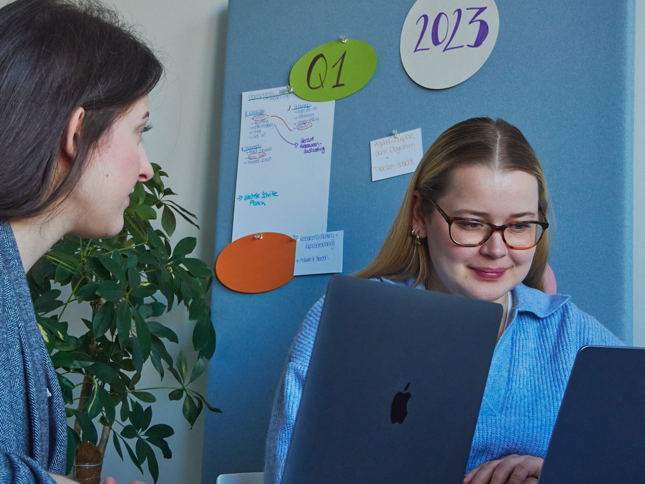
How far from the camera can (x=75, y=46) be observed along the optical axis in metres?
1.05

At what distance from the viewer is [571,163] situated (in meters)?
1.66

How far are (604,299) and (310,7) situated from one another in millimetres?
1043

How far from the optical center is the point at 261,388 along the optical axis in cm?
197

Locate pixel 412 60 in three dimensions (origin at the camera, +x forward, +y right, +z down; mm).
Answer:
(1859, 220, -444)

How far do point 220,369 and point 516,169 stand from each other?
0.96 m

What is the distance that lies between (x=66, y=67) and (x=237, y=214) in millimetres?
1041

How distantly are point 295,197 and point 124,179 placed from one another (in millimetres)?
873

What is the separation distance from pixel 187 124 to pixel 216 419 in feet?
2.84

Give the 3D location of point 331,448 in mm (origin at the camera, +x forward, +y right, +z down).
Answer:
(750, 9, 200)

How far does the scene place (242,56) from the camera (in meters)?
2.10

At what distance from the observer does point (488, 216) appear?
151 cm

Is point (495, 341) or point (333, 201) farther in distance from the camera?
point (333, 201)

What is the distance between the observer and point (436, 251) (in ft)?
5.17

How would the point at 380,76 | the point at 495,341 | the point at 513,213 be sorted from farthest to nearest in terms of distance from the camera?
the point at 380,76
the point at 513,213
the point at 495,341

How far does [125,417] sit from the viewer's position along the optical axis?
1.86 m

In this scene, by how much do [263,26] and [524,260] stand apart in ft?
3.31

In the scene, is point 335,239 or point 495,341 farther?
point 335,239

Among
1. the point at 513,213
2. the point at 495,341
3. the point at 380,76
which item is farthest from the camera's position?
the point at 380,76

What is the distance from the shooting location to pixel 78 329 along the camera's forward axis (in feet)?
7.68

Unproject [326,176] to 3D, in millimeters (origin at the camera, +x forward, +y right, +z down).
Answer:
(1949, 10, -168)

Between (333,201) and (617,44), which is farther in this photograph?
(333,201)

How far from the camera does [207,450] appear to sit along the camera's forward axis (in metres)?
2.01
